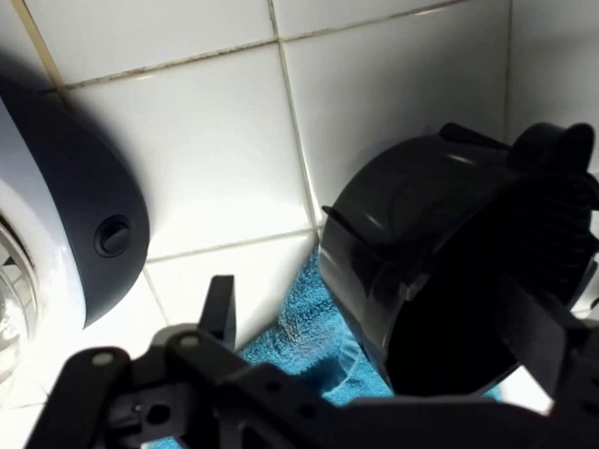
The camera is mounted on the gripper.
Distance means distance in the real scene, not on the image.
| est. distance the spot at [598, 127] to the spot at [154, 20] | 243 mm |
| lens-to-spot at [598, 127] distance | 279 mm |
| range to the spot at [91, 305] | 272 mm |
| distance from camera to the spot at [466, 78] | 259 mm |
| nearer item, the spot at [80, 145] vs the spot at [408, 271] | the spot at [408, 271] |
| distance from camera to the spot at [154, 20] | 231 mm |
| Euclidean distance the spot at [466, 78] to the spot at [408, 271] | 126 mm |
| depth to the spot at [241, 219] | 296 mm |
